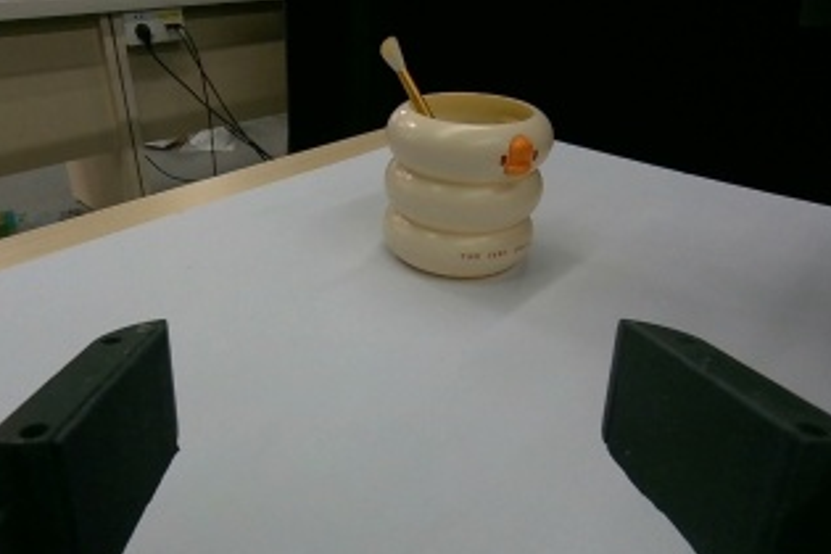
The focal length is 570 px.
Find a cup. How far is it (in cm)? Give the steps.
Location: (468, 185)
Edge pixels: (387, 182), (543, 186)
Span in the image = √((543 − 387)² + (186 − 182)²) = 156 px
Actual span ≈ 9.7 cm
Distance from the camera = focal length × actual span ÷ span in the image = 570 × 9.7 ÷ 156 = 35.4 cm
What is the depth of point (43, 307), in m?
0.345
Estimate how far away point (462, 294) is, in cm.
36.5
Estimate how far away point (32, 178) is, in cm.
205.6
